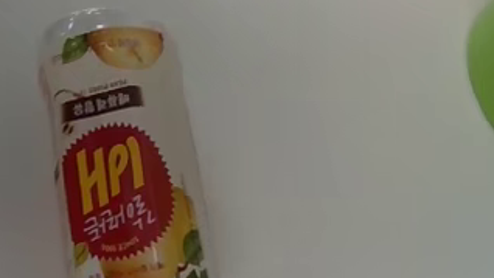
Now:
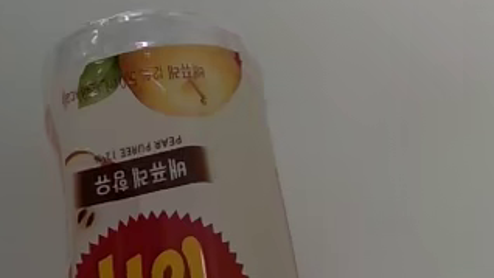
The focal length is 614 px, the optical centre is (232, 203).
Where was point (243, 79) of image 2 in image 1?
[164, 49]
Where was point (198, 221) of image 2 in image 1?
[135, 128]
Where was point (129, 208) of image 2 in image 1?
[95, 122]
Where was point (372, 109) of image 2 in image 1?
[259, 79]
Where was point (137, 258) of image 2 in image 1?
[100, 150]
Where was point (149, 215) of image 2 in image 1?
[107, 125]
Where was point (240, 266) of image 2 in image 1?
[160, 156]
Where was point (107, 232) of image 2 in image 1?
[81, 136]
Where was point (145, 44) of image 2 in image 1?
[102, 26]
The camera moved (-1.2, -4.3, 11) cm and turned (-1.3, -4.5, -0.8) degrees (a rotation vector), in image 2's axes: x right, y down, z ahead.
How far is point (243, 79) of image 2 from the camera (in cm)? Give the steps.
Match in image 1: (164, 49)
Lens distortion: small
Without the rotation = (164, 49) rotated by (1.3, 4.5, 0.8) degrees = (214, 34)
Shift in y = 34 - 79 = -45 px
Pixels from centre = 34 - 203 = -169 px
Depth = (focal length * move down - pixels from centre * move ahead) / shift = (614 * (-4.3) - (-169) * 11) / (-45) = (-2640.2 - (-1859)) / (-45) = -781.2 / (-45) = 17.4 cm
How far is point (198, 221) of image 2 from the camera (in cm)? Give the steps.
Match in image 1: (135, 128)
Lens distortion: small
Without the rotation = (135, 128) rotated by (1.3, 4.5, 0.8) degrees = (185, 114)
Shift in y = 114 - 221 = -107 px
Pixels from centre = 114 - 203 = -89 px
Depth = (focal length * move down - pixels from centre * move ahead) / shift = (614 * (-4.3) - (-89) * 11) / (-107) = (-2640.2 - (-979)) / (-107) = -1661.2 / (-107) = 15.5 cm
